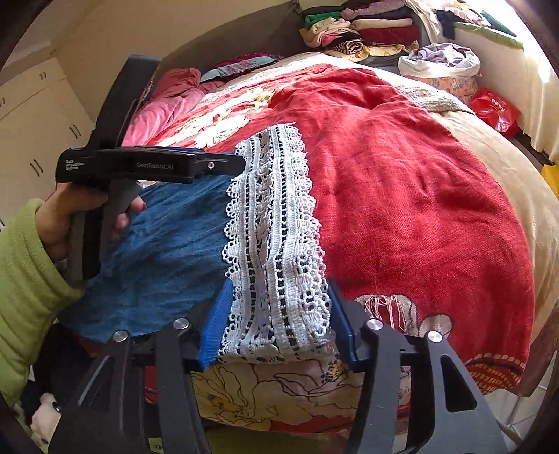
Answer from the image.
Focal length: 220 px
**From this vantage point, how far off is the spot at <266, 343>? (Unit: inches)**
3.7 in

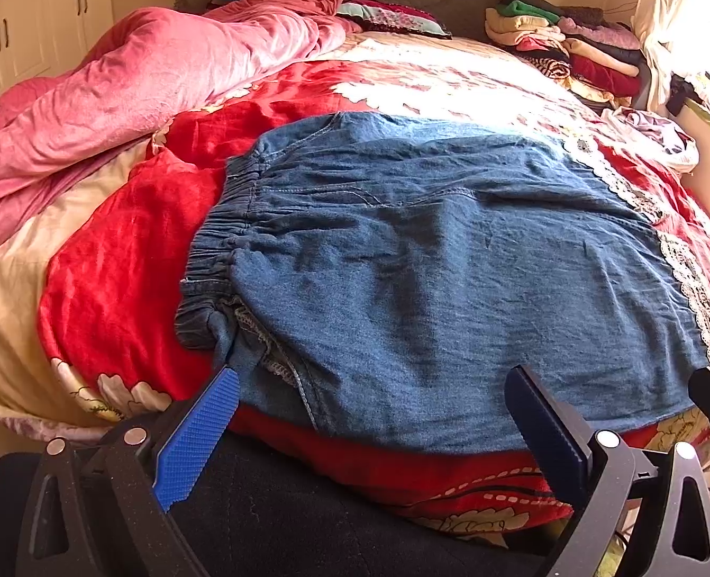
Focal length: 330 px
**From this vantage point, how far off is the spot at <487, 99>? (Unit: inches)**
18.8 in

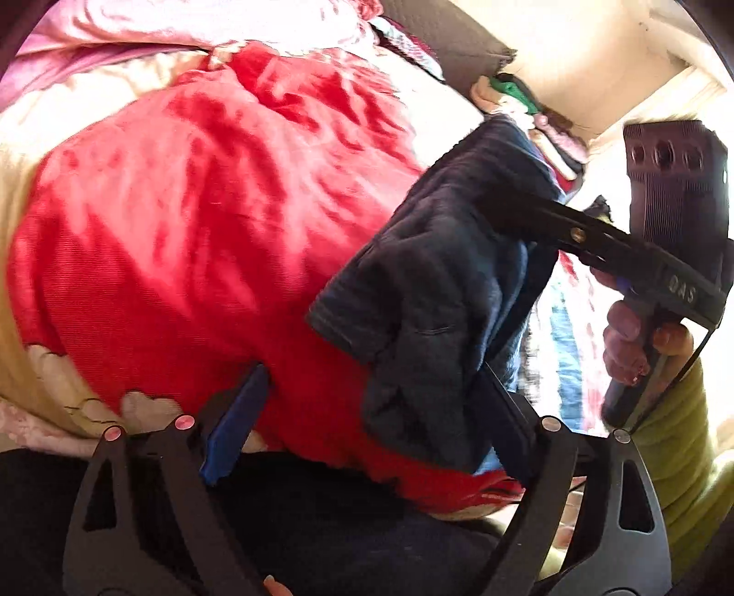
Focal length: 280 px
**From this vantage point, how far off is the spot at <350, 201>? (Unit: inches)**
7.2 in

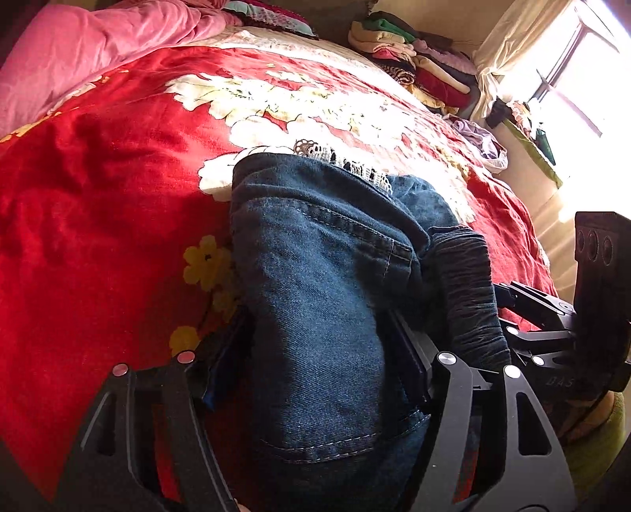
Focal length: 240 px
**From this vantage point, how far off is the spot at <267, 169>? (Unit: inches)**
4.3 in

